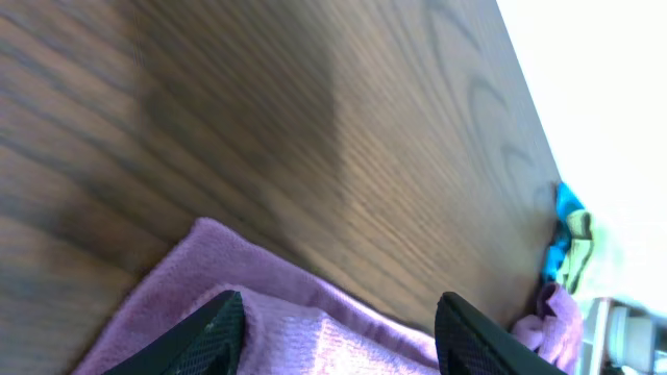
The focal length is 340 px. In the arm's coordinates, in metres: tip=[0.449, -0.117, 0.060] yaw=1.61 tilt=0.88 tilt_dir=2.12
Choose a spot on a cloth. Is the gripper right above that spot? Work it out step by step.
Cloth: at (214, 260)
Spot straight below the gripper: (217, 259)
Gap right in the image ≈ -0.001 m
Gap up in the image ≈ 0.000 m
Image right, in the arm's axes = (cos(yaw), sin(yaw)) = (cos(1.61), sin(1.61)) = (-0.039, 0.999)
Image up, in the arm's axes = (-sin(yaw), cos(yaw)) = (-0.999, -0.039)
Move = gap right × image right + gap up × image up = -0.001 × (-0.039, 0.999) + 0.000 × (-0.999, -0.039) = (0.000, -0.001) m
New position = tip + move = (0.449, -0.117) + (0.000, -0.001) = (0.449, -0.118) m
Distance to move = √(0.000² + (-0.001)²) = 0.001 m
Lined up (within 0.02 m)? 0.001 < 0.02, so yes
